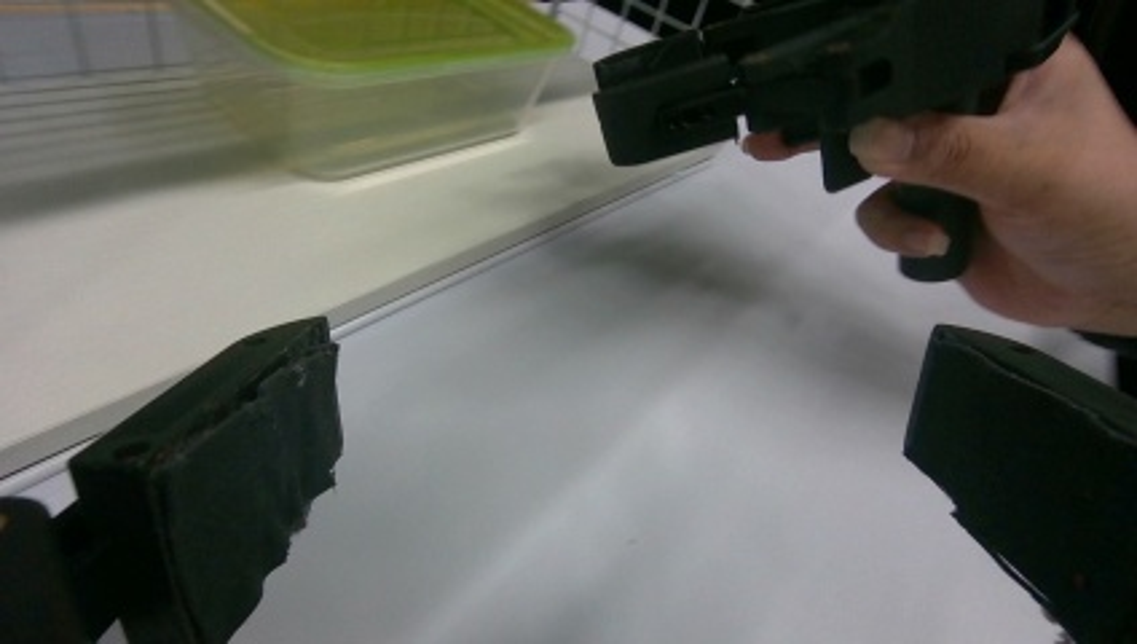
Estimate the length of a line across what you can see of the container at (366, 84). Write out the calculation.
Actual size: about 13.6 cm
Opposite edges: (207, 89), (537, 89)
Apparent size = 537 - 207 = 330 px
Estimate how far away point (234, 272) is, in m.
0.176
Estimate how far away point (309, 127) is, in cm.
20.2
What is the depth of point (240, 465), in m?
0.064
